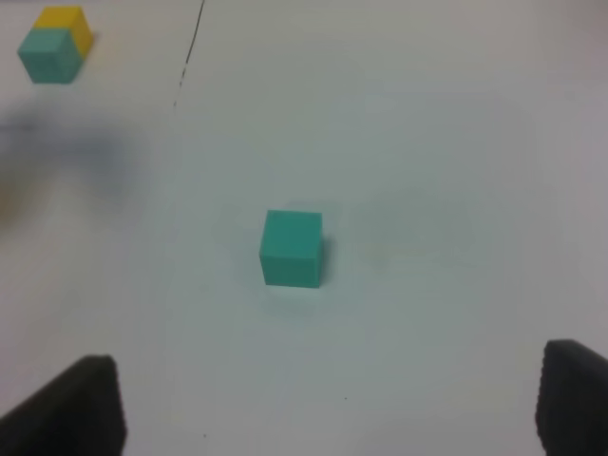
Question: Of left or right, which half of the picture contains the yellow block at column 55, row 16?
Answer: left

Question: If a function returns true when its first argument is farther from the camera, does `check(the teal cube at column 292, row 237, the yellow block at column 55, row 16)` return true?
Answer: no

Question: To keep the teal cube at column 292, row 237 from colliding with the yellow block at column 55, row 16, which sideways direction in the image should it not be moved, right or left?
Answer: left

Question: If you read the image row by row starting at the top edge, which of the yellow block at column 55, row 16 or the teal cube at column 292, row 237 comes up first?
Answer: the yellow block

